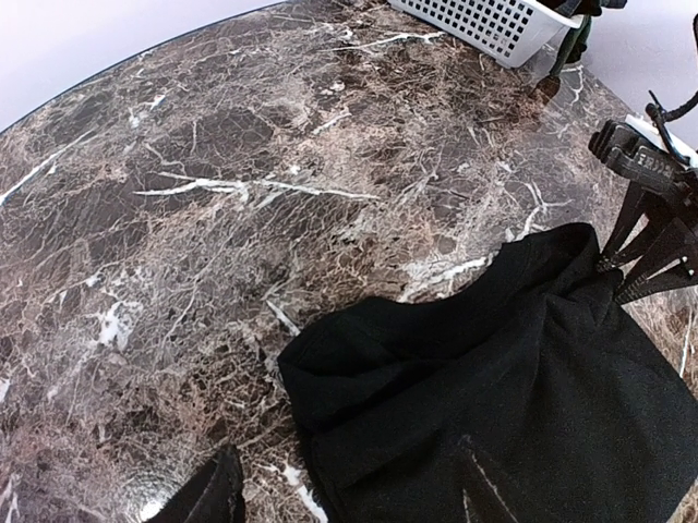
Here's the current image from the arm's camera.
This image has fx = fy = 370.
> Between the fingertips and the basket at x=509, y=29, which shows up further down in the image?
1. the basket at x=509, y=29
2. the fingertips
2. the fingertips
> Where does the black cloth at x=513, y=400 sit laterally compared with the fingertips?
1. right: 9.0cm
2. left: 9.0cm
1. right: 9.0cm
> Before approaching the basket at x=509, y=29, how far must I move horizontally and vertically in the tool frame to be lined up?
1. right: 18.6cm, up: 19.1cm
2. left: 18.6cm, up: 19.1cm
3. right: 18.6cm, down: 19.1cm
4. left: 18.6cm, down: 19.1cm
1. right: 18.6cm, up: 19.1cm
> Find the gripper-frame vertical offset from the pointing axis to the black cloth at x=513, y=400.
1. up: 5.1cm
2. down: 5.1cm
2. down: 5.1cm
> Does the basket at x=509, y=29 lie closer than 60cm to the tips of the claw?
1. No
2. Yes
2. Yes
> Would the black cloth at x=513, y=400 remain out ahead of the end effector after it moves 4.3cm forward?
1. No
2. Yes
2. Yes
